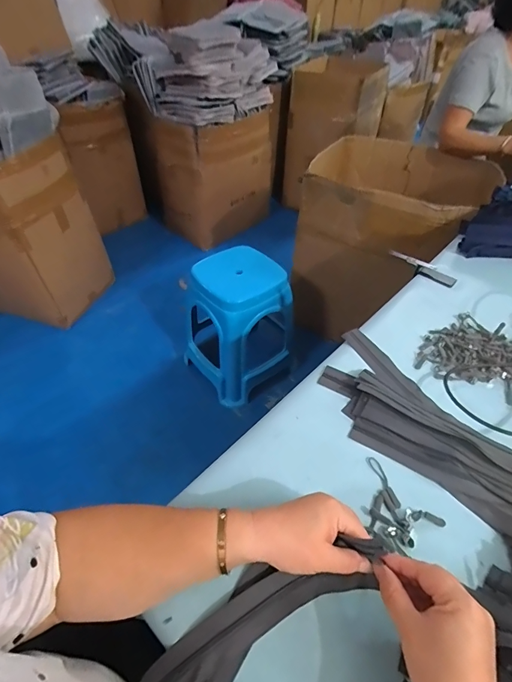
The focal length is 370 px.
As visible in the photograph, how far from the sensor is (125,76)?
6.979 feet

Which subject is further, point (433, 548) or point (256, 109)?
point (256, 109)

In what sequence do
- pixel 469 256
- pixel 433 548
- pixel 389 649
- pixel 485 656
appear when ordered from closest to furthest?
pixel 485 656 < pixel 389 649 < pixel 433 548 < pixel 469 256

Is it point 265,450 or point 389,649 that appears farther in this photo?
point 265,450

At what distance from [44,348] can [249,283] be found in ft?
3.307

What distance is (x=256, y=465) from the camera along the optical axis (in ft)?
1.516

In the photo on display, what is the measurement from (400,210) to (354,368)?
2.556 ft

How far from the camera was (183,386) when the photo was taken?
157.2cm

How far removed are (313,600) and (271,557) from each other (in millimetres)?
83

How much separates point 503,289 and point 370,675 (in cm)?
73.4

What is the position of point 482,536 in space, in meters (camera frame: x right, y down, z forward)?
(0.254, 0.219, 0.417)

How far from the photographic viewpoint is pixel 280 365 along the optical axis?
142.5cm

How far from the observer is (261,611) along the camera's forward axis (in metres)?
0.358

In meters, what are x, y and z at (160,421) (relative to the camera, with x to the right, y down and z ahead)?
(-0.410, 0.345, 1.603)

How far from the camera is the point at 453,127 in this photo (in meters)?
1.295

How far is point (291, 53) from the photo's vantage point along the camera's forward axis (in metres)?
2.088

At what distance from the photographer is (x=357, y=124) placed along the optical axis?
6.797 ft

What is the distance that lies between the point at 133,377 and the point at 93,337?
26.3 centimetres

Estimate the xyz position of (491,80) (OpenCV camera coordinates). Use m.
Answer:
(0.792, -0.879, 1.250)

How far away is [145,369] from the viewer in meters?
1.596

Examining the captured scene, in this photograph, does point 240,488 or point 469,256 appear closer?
point 240,488

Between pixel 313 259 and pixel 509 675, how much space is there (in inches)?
48.05

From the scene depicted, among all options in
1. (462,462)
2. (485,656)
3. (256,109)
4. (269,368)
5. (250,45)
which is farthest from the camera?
(256,109)
